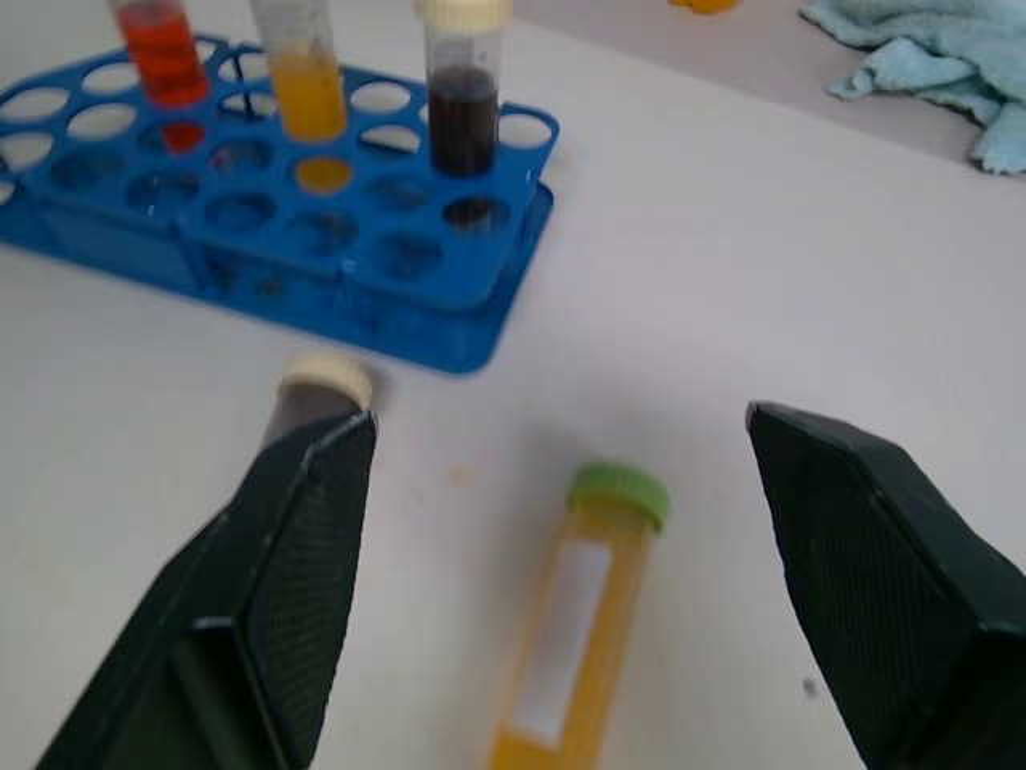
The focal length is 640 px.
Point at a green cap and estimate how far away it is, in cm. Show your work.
Pixel: (629, 485)
Opposite edges: (576, 478), (668, 506)
Span in the image = √((668 - 576)² + (506 - 478)²) = 96 px
Actual span ≈ 3.1 cm
Depth = focal length · actual span / span in the image = 640 · 3.1 / 96 = 20.7 cm
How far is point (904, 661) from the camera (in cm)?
6.4
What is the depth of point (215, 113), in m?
0.28
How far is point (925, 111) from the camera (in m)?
0.43
